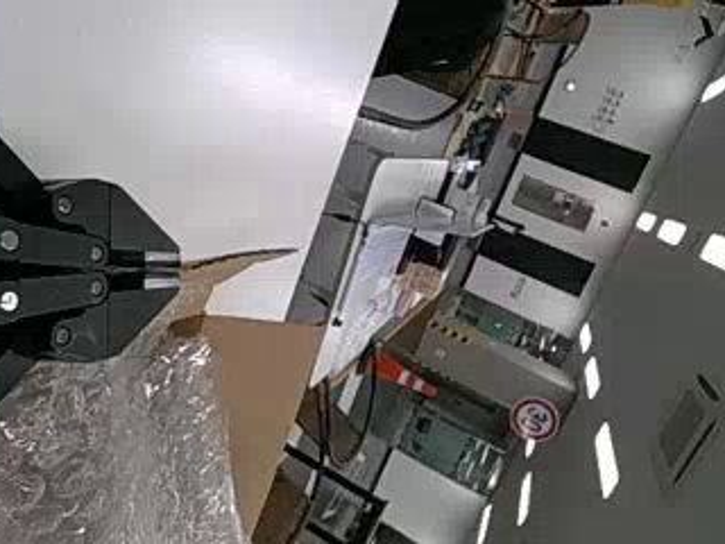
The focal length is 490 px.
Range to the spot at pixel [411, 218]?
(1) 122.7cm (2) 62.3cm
1
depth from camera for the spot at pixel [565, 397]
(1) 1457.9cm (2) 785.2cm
2
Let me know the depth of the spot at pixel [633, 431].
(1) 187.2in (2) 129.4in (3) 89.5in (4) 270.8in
1
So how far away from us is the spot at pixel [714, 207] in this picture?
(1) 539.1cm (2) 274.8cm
1
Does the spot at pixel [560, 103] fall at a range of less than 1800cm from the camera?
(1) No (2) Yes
2
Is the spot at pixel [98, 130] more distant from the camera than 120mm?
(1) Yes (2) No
1
